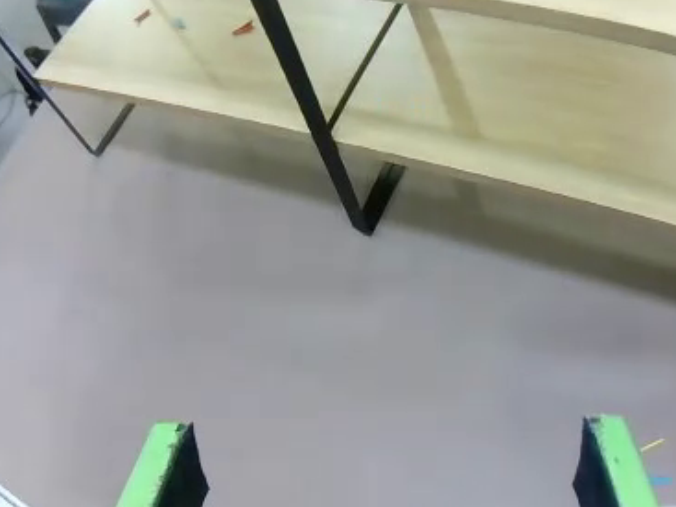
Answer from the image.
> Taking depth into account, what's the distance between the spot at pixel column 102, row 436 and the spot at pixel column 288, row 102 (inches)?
~15.6 inches.
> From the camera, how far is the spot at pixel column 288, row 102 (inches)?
~23.2 inches.
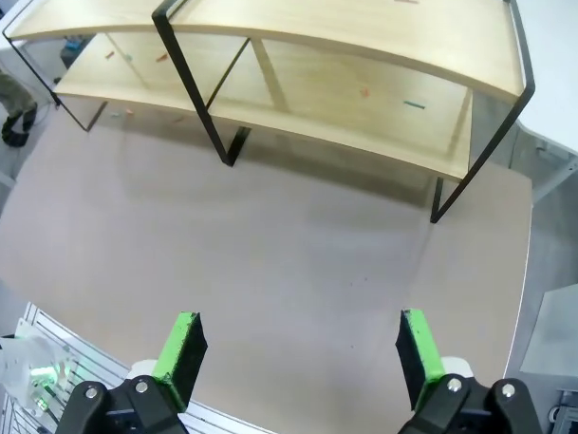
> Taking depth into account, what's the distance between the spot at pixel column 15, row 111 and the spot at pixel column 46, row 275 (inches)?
~86.1 inches.
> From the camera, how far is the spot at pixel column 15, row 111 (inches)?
~73.9 inches.
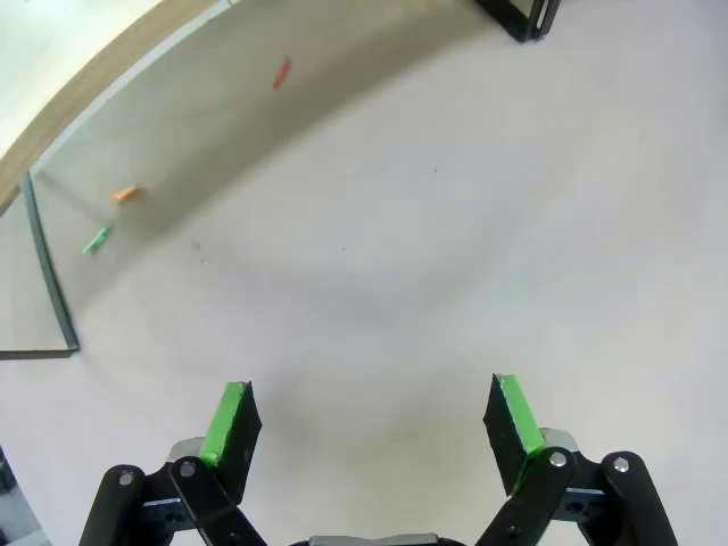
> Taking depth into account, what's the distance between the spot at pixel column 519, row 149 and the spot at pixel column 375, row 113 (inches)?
~3.6 inches.
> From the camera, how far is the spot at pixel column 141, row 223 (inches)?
~10.2 inches.
